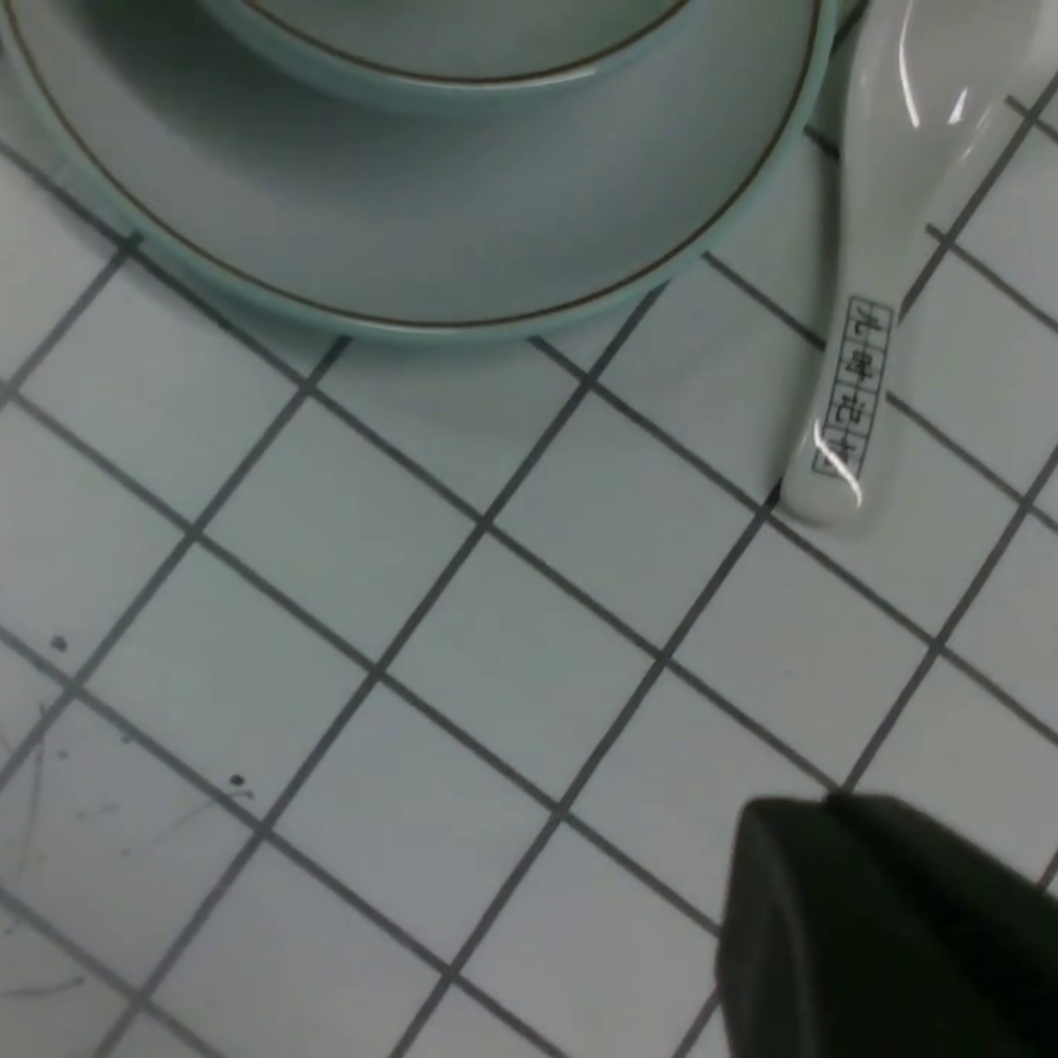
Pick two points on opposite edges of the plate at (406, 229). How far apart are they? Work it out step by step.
True size ≈ 14.0 cm
Opposite edges: (88, 171), (773, 171)
Size in pixels = 773 - 88 = 685 px
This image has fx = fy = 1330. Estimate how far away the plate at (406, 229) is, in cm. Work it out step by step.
Distance = focal length × true size / size in pixels = 1330 × 14.0 / 685 = 27.2 cm
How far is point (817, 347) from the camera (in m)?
0.299
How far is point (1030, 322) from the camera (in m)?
0.308
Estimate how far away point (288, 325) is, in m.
0.284
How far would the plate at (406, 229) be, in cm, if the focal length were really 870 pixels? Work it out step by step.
Distance = focal length × true size / size in pixels = 870 × 14.0 / 685 = 17.8 cm
